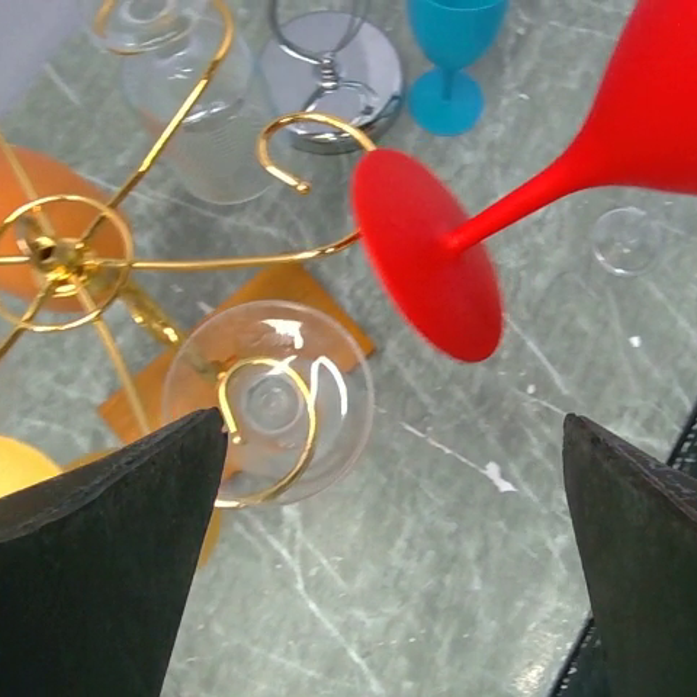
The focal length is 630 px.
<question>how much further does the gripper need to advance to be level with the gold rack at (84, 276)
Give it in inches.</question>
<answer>3.8</answer>
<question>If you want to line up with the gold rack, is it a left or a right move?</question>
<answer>left</answer>
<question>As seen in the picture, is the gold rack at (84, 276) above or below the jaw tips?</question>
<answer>above</answer>
